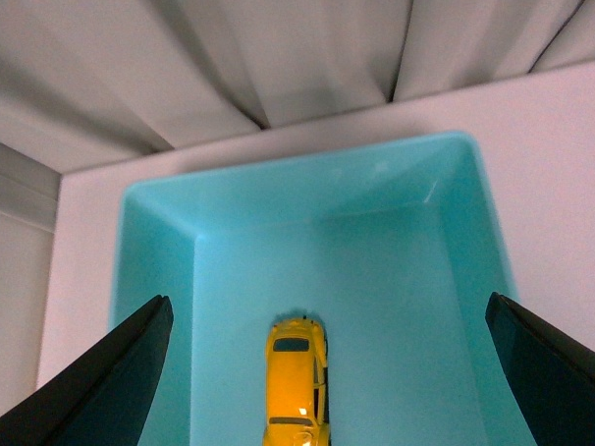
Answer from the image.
From the fingertips, the distance to the toy comes to 0.19 metres.
